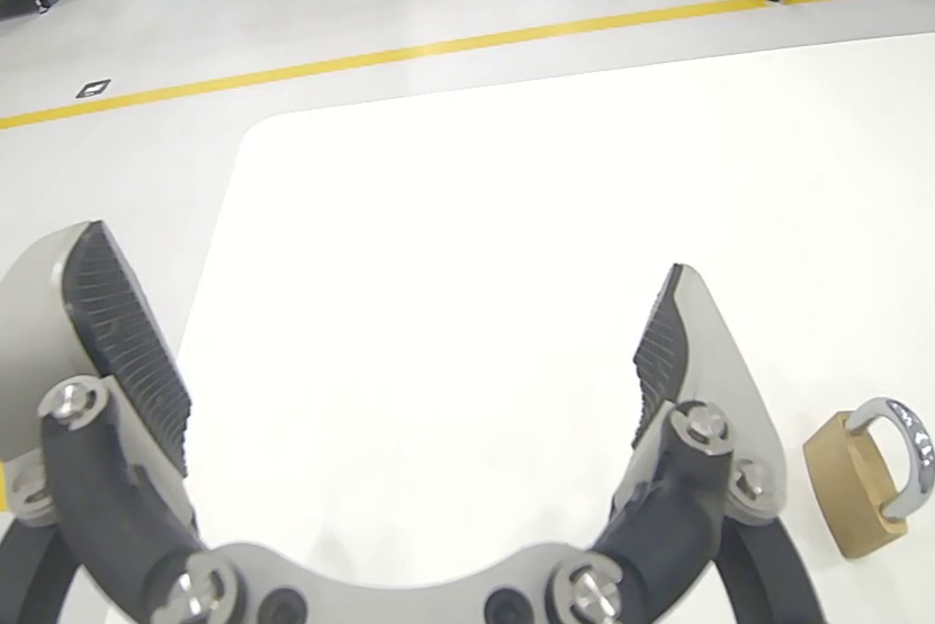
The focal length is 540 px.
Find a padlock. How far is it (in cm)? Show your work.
Location: (865, 475)
Edges: (844, 413), (905, 534)
Span in the image = √((905 − 844)² + (534 − 413)²) = 136 px
Actual span ≈ 4.5 cm
Distance from the camera = focal length × actual span ÷ span in the image = 540 × 4.5 ÷ 136 = 17.9 cm
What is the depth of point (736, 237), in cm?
31.0
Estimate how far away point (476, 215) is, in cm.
35.8
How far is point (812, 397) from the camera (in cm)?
24.1
